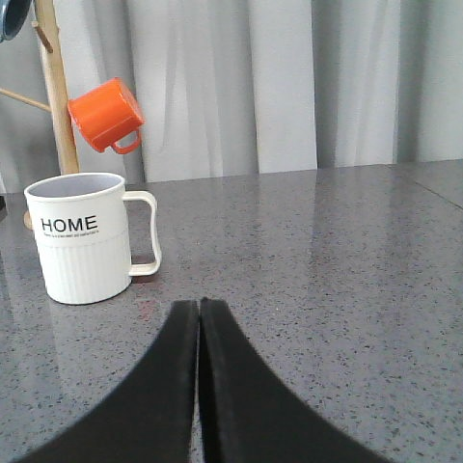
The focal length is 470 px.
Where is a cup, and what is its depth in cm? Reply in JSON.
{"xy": [78, 212], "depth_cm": 37.3}
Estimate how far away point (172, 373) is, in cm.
7.9
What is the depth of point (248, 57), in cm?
71.1
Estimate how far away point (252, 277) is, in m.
0.432
